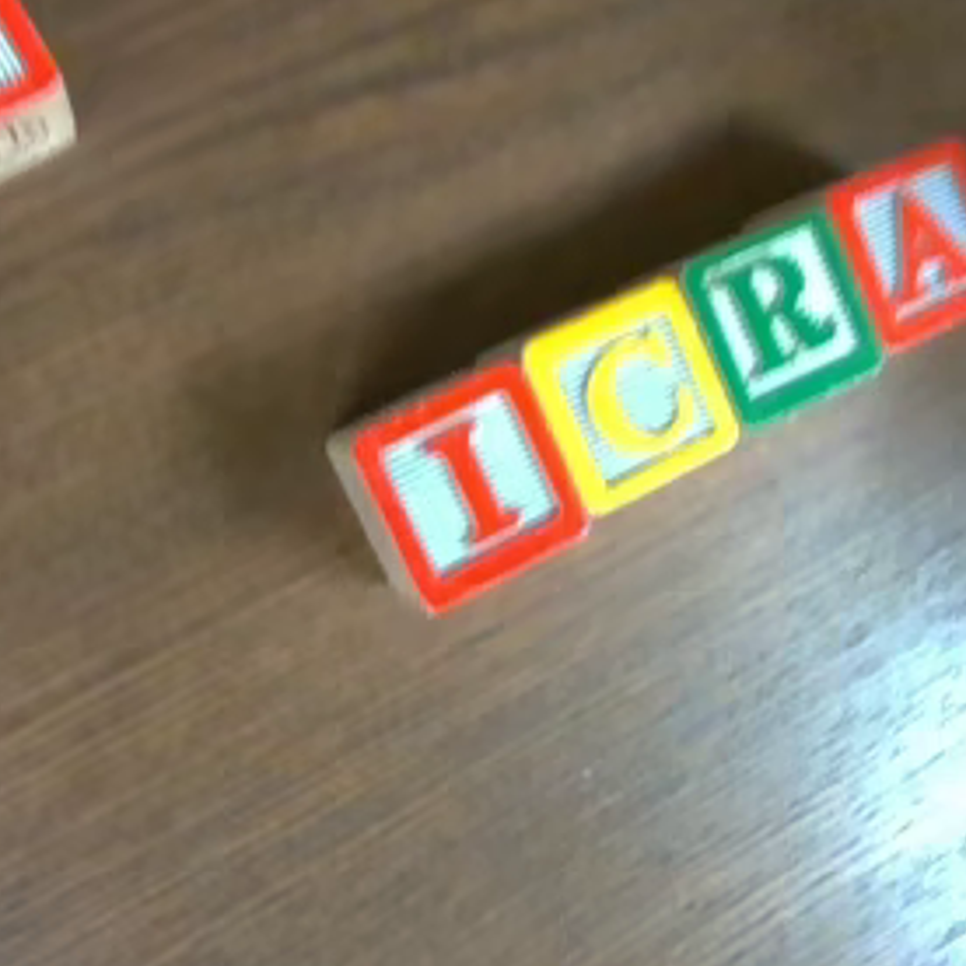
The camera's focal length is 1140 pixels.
Q1. will need to grip the red-lettered cube at (453, 467), how wide is it
[metres] Round it.
A1. 0.03m

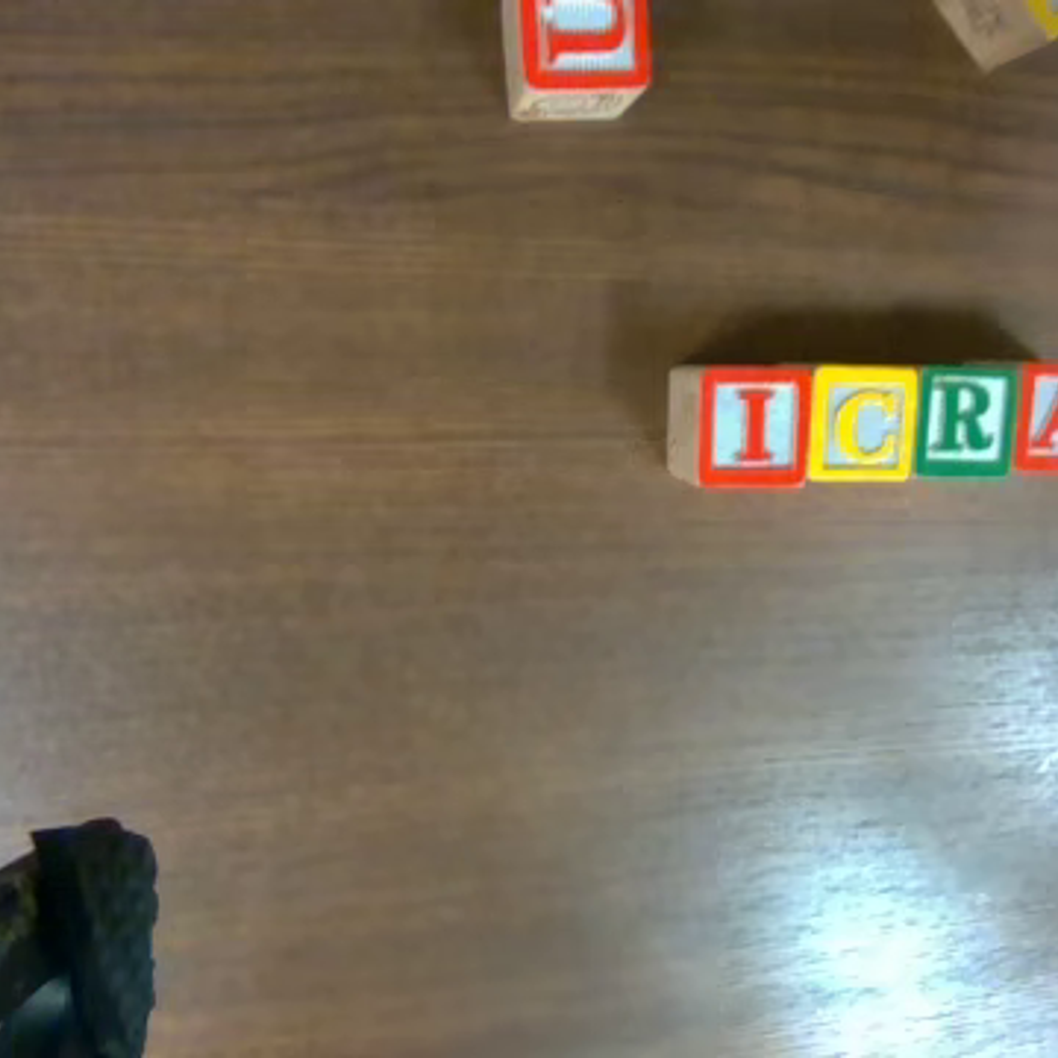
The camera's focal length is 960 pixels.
Q2. will need to grip the cube at (736, 407), how wide is it
[metres] Round it.
A2. 0.04m

